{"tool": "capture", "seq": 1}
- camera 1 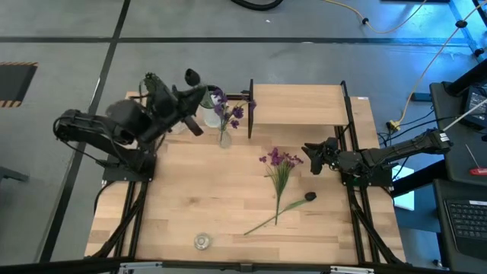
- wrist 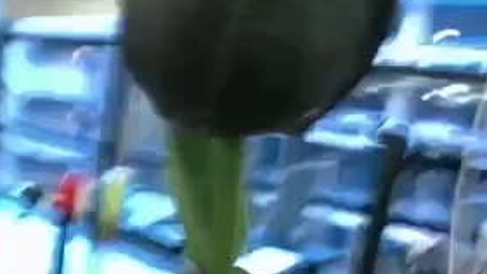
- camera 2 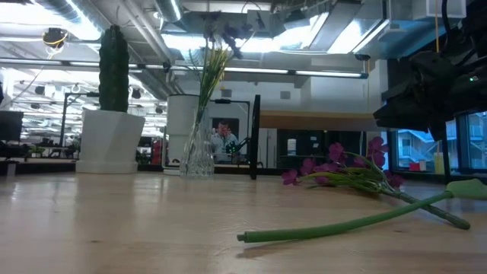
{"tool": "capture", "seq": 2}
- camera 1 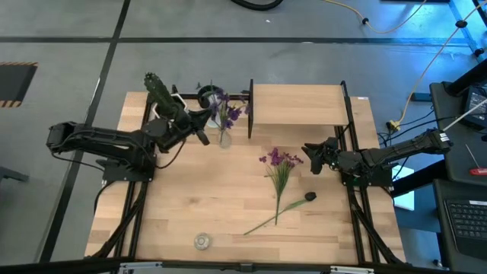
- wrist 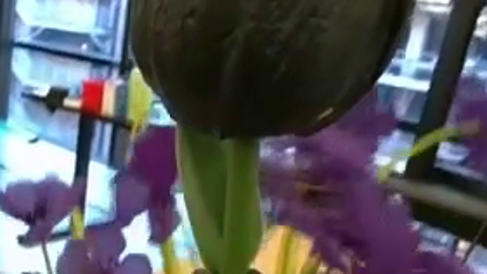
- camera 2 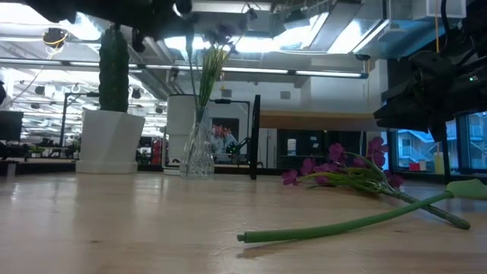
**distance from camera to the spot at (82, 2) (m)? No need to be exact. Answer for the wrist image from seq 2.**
4.2

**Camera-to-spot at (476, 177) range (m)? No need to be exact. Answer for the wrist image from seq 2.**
1.1

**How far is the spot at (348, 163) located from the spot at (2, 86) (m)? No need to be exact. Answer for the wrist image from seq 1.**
2.6

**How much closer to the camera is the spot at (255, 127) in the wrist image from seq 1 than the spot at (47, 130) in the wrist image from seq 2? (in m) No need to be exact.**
4.4

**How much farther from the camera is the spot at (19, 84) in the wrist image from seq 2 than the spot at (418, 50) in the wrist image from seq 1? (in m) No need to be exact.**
1.5

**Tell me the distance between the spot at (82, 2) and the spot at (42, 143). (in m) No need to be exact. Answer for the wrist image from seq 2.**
1.2

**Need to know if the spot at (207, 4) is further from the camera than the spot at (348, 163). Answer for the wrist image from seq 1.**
no

